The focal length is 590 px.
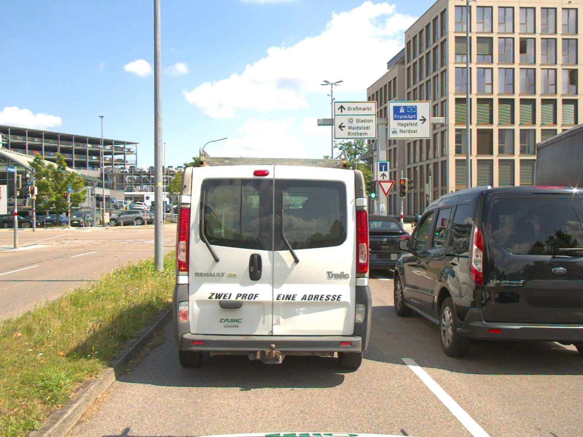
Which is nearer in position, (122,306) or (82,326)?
(82,326)

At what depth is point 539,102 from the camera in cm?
7216

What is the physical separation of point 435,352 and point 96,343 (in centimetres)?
374

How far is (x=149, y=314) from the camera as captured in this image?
7.85 m

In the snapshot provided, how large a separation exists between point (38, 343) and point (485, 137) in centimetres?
7123

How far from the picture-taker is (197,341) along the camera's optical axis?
16.9 feet

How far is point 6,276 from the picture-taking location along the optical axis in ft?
49.5

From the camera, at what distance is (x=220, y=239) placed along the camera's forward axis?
526 cm

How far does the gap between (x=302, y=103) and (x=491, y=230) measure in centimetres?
2303

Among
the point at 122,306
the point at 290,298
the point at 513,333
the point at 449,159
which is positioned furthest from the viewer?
the point at 449,159

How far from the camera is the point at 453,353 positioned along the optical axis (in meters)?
6.65

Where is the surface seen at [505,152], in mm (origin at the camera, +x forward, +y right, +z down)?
(72287, 26145, -7758)

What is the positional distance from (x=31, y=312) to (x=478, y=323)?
6.61 m

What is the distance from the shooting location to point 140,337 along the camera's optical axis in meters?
6.71

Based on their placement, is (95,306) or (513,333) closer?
(513,333)

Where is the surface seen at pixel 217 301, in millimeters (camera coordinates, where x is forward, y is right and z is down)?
(5211, -659, 700)

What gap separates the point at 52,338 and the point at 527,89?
246 feet

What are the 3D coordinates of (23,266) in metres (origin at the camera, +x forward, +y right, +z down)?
(18.04, -8.28, 1.40)

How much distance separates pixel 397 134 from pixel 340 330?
80.1 feet

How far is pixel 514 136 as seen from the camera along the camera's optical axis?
236 feet

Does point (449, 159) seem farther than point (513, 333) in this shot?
Yes

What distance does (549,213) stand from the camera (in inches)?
300

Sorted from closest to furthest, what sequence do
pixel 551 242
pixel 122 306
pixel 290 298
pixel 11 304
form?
pixel 290 298 → pixel 551 242 → pixel 122 306 → pixel 11 304
